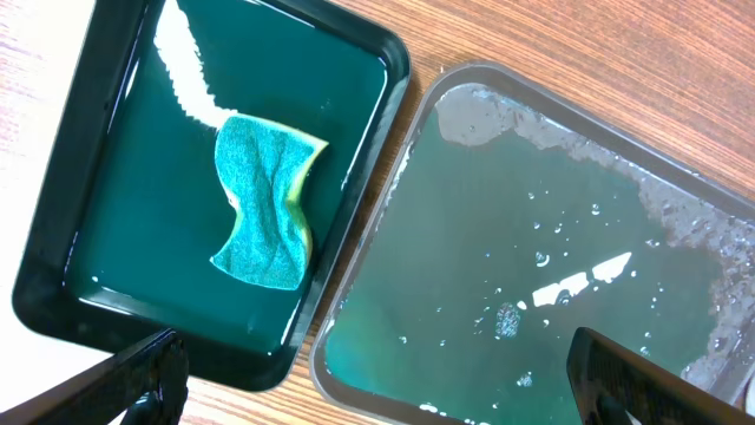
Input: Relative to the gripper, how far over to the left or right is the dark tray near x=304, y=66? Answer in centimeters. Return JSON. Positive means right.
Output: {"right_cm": -5.2}
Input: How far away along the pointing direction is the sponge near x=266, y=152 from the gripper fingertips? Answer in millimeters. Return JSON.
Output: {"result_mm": 174}
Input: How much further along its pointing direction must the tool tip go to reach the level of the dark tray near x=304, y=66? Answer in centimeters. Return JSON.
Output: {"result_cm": 22.4}
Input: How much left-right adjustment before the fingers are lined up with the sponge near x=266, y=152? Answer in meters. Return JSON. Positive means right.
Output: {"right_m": -0.073}
